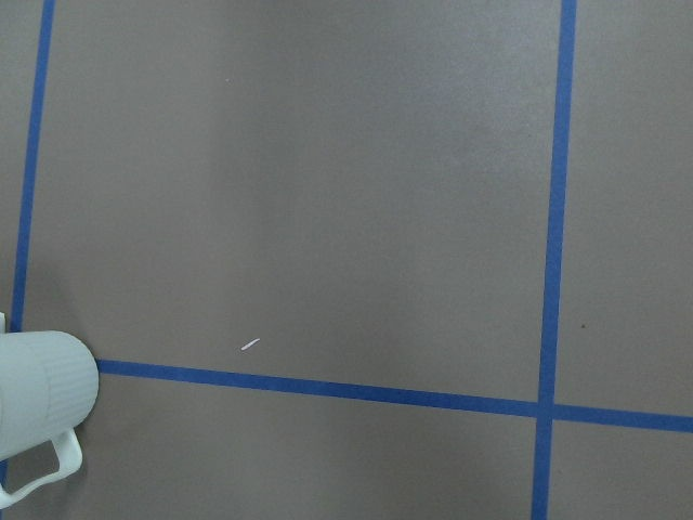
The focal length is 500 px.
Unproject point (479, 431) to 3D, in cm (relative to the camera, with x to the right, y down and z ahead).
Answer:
(8.8, 11.6, 33.4)

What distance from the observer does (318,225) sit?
35.9cm

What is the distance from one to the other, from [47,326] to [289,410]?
0.20 m

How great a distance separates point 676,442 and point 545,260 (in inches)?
5.51

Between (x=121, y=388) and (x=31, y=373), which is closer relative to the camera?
(x=31, y=373)

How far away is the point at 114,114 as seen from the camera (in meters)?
0.39

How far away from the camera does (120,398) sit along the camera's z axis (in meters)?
0.37

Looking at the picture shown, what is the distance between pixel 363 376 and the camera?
34.8 cm

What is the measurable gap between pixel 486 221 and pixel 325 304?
126 millimetres

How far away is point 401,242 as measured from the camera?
13.77 inches

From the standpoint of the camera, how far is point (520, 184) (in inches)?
13.43

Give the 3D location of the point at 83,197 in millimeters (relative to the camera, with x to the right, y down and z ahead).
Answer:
(-204, -47, 386)

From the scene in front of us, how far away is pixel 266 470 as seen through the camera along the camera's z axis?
0.35 m

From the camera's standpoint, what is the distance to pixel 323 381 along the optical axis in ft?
1.15

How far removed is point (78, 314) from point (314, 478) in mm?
215

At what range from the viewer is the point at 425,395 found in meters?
0.34

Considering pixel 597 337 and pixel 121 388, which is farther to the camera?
pixel 121 388

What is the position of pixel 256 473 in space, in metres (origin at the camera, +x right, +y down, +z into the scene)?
(-0.065, 0.152, 0.354)

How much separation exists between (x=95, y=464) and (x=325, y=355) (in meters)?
0.19

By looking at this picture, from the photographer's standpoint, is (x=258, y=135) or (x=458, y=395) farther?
(x=258, y=135)

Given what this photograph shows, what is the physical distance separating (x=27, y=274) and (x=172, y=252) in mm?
121
